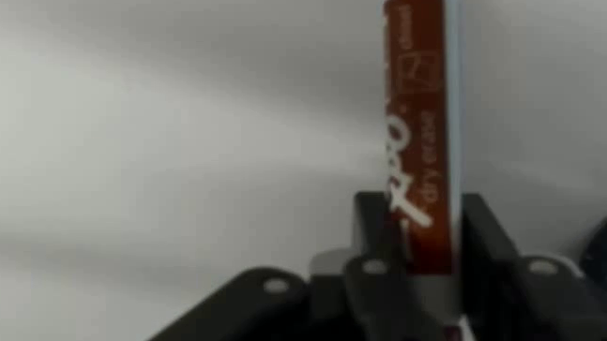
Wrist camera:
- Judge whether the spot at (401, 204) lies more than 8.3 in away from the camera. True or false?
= False
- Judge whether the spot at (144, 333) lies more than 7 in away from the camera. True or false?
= True
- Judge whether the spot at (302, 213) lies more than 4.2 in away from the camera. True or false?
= True
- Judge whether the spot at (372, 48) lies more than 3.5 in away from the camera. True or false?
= True
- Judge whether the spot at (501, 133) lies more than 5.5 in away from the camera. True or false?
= True
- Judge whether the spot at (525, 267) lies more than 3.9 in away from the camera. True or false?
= True
